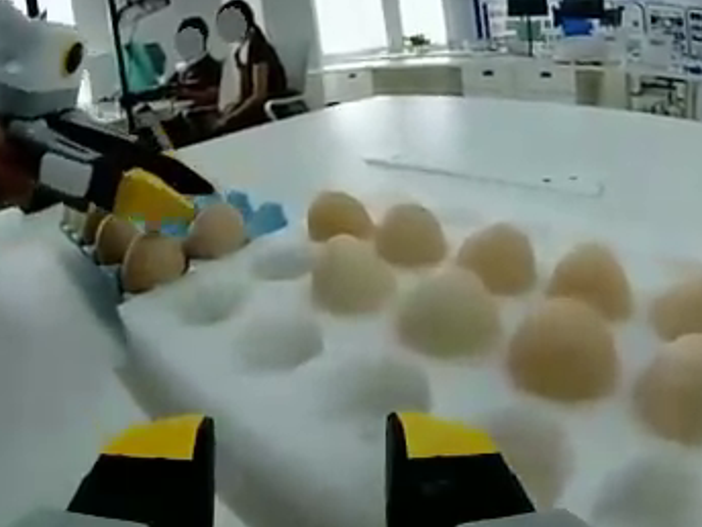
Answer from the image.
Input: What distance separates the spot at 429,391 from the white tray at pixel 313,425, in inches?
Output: ~1.7 inches
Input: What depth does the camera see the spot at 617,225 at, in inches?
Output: ~12.0 inches
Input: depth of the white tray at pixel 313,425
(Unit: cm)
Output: ~14.1 centimeters
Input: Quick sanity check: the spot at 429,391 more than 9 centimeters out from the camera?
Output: Yes
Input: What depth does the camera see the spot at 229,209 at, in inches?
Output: ~10.6 inches
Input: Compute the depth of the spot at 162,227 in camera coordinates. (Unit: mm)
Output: ~242 millimeters
